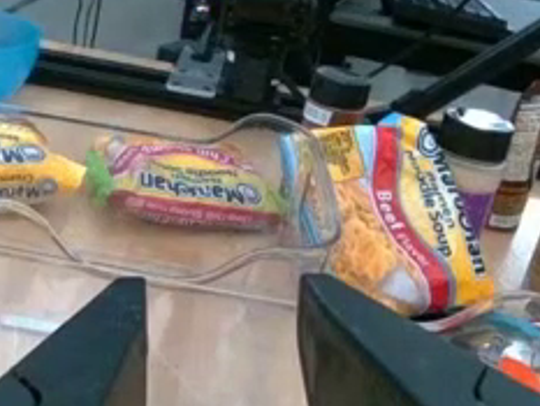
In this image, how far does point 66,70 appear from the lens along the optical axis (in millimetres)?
746

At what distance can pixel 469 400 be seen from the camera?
0.07 meters

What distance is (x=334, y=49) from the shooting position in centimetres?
103.4

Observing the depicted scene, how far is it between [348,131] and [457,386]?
0.41 metres

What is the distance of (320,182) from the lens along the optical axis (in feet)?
1.55

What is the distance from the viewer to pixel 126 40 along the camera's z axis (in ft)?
11.77

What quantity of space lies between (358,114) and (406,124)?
90mm

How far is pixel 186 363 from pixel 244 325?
53 mm

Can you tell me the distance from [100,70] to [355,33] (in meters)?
0.39

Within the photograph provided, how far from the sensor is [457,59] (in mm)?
1026

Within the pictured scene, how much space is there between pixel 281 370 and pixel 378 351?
331mm

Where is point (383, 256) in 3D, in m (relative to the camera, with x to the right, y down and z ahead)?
(0.061, 0.029, 0.433)

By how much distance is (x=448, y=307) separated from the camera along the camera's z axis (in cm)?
43.0

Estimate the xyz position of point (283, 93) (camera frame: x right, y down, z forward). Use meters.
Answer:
(0.012, -0.112, 0.781)

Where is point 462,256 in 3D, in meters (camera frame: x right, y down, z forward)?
(0.104, 0.029, 0.442)

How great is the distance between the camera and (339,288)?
103 mm

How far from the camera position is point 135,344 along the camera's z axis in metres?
0.08
